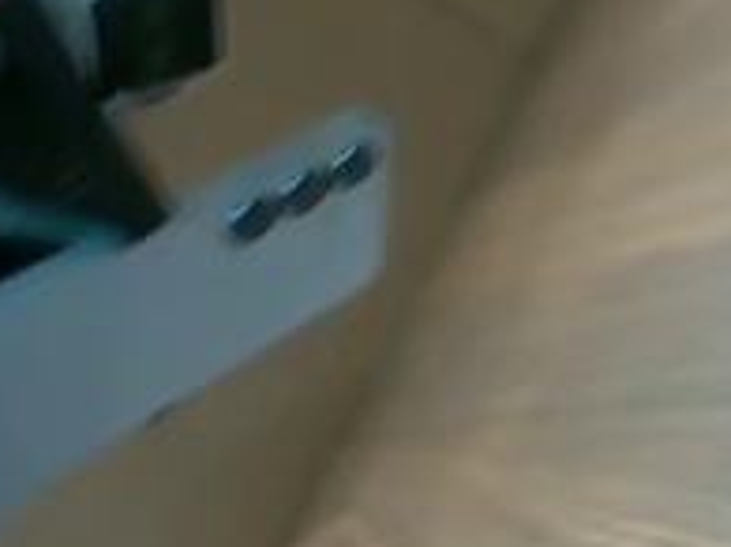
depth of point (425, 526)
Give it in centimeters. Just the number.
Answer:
71.4
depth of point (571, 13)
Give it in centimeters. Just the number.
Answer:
103.5
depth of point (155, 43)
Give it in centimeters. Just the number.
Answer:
37.7
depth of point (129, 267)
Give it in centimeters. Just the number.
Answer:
29.3
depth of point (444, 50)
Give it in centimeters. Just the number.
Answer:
109.6
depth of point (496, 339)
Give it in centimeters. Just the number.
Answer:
76.9
